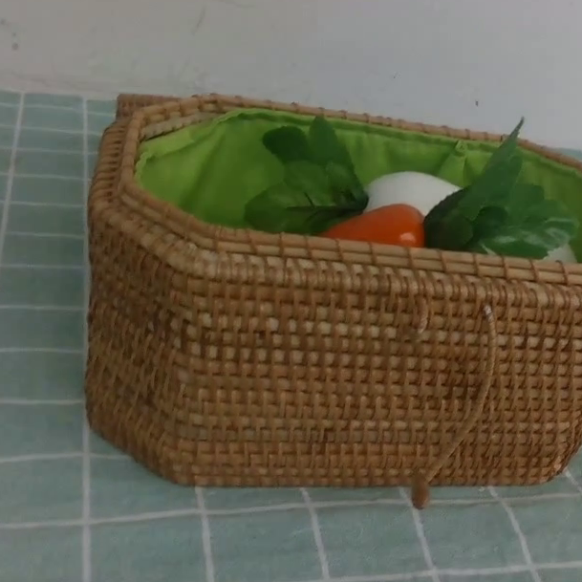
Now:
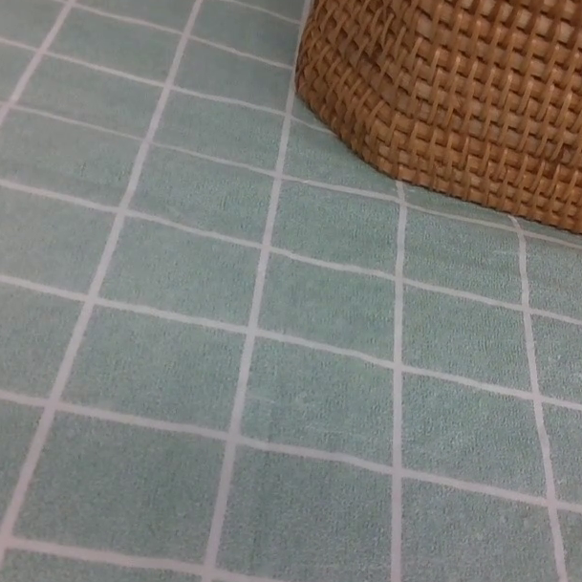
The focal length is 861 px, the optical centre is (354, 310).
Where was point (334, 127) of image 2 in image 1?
[130, 452]
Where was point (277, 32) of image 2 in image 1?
[63, 369]
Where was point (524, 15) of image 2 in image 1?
[261, 353]
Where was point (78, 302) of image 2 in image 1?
out of view
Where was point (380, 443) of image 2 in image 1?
out of view
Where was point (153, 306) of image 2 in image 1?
out of view
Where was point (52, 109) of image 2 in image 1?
out of view
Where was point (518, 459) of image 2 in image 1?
out of view
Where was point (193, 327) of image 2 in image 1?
out of view
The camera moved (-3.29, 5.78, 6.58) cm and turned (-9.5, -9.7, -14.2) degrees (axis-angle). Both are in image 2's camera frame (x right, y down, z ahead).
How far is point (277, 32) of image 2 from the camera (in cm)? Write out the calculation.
In image 1: (63, 369)
Lens distortion: small
Corrected for the turn = (63, 369) rotated by (9.5, 9.7, 14.2) degrees = (227, 174)
Parallax in y = 174 − 32 = 142 px
Pixels from centre = 174 − 310 = -136 px
Depth = (focal length × move down − pixels from centre × move ahead) ÷ parallax = (861 × 5.78 − (-136) × 6.58) ÷ 142 = (4976.58 − (-894.88)) ÷ 142 = 5871.46 ÷ 142 = 41.3 cm
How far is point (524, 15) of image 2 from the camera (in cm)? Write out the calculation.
In image 1: (261, 353)
Lens distortion: small
Corrected for the turn = (261, 353) rotated by (9.5, 9.7, 14.2) degrees = (416, 205)
Parallax in y = 205 − 15 = 190 px
Pixels from centre = 205 − 310 = -105 px
Depth = (focal length × move down − pixels from centre × move ahead) ÷ parallax = (861 × 5.78 − (-105) × 6.58) ÷ 190 = (4976.58 − (-690.9)) ÷ 190 = 5667.48 ÷ 190 = 29.8 cm
